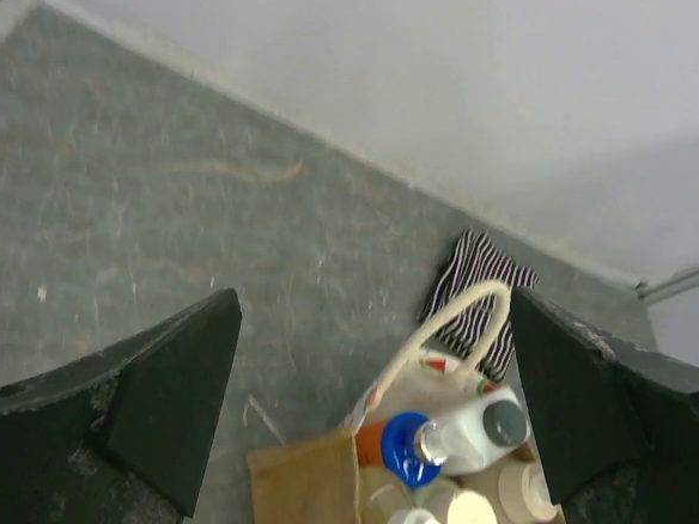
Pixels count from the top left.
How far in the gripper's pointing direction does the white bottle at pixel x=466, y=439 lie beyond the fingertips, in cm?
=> 1.7
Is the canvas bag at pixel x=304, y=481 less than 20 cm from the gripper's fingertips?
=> No.
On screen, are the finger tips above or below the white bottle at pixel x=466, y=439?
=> Above.
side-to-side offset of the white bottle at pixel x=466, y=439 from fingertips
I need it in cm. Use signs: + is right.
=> 6.3
